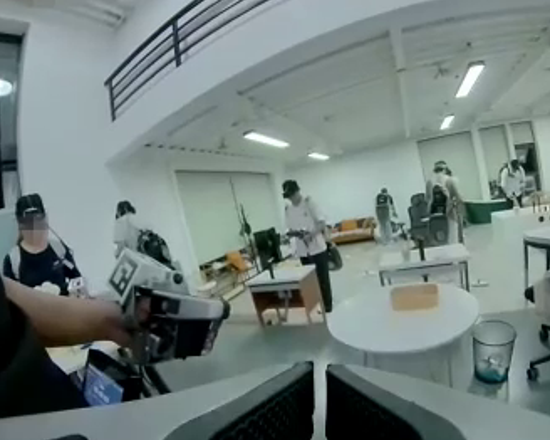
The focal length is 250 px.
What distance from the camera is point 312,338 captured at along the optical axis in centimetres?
199.9

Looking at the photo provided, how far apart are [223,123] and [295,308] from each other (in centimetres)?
298.8

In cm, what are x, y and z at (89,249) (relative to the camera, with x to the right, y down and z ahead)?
(-251.5, 35.1, 312.9)

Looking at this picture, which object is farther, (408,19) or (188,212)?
(188,212)

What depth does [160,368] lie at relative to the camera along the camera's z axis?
7.007ft

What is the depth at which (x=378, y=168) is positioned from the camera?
5.397 meters

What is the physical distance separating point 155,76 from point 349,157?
4251 mm

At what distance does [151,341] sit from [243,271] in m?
5.035

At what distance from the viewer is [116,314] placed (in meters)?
0.314

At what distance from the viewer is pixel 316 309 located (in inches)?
100.19

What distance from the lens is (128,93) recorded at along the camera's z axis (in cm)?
331.7

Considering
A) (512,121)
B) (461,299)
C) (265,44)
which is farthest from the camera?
(512,121)

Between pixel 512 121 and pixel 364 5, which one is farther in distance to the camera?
pixel 512 121

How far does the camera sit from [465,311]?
575 mm

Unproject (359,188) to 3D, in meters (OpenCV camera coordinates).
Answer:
(1.958, -0.747, 5.684)

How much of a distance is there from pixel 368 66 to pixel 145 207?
3.801 meters

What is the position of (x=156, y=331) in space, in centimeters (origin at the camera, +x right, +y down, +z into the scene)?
(-16.0, 14.3, 31.0)

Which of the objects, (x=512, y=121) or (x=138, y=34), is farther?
(x=512, y=121)

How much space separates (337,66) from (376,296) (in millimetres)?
2844

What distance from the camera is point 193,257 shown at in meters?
4.563

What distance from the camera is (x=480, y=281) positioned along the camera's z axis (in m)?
2.410

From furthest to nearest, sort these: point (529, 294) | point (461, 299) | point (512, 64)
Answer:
point (512, 64) > point (529, 294) > point (461, 299)

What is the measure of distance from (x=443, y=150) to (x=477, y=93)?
152.9 cm
